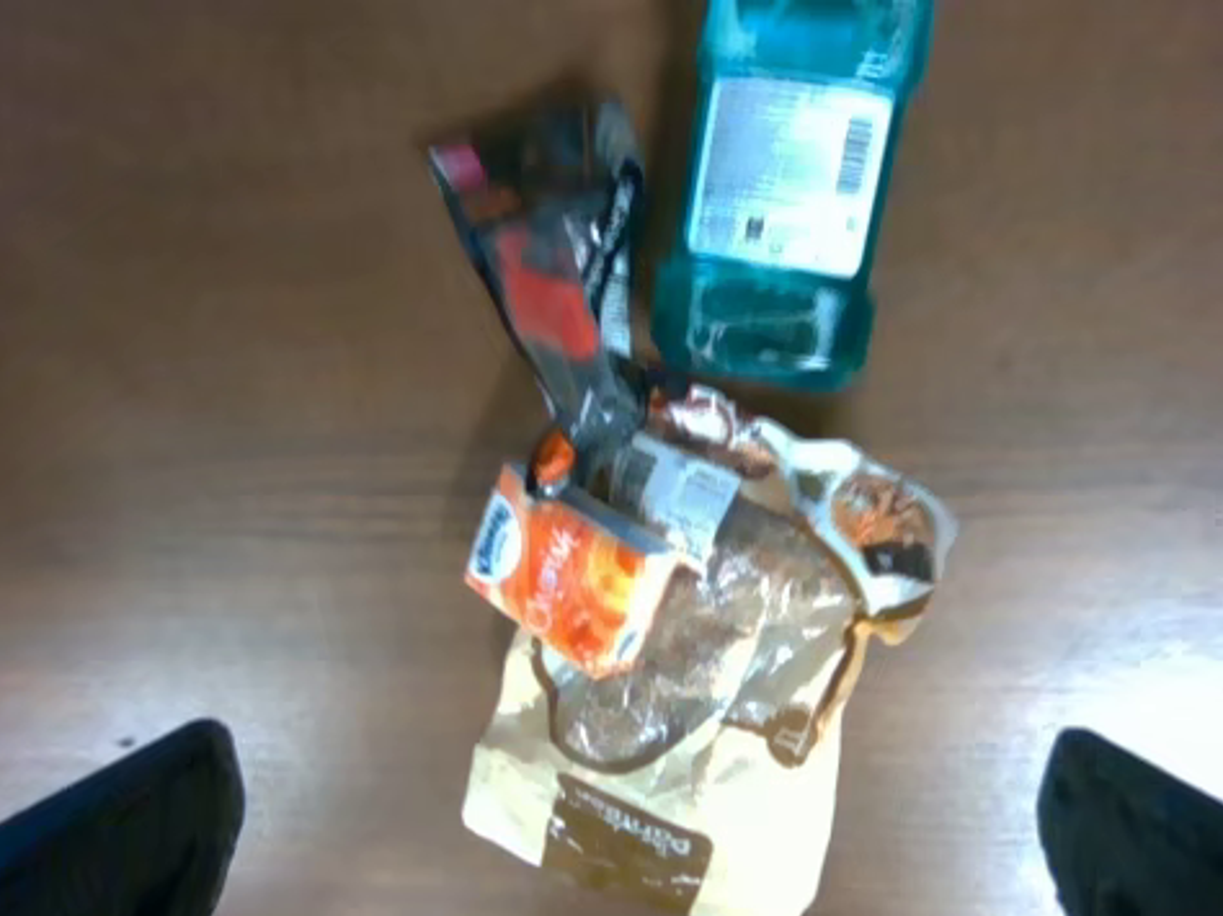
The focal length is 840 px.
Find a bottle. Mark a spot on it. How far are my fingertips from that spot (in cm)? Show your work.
Where the fingertips would meet: pixel (635, 769), depth ≈ 9.5 cm
Bottle: pixel (808, 63), depth ≈ 26.3 cm
Ahead = object depth - fingertip depth = 26.3 - 9.5 = 16.8 cm
Right of the fingertips ≈ 5.4 cm
Down from the fingertips ≈ -16.1 cm
Straight-line distance = √(ahead² + right² + down²) = √(16.8² + 5.4² + (-16.1)²) = 23.9 cm
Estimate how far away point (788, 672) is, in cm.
30.7
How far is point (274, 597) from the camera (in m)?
0.378
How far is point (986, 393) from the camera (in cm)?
30.9
